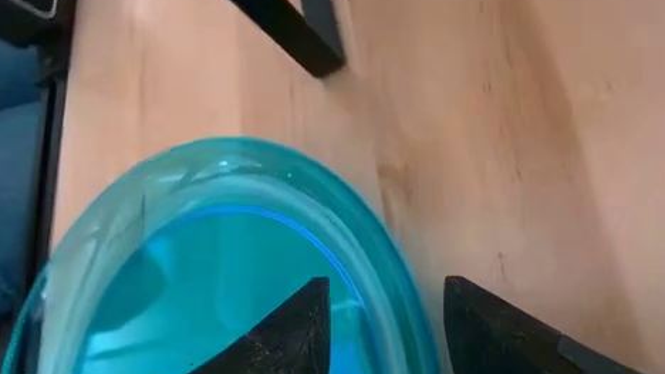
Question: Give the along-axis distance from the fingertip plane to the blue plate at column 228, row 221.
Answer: 1.6 inches

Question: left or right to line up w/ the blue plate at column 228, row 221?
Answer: left

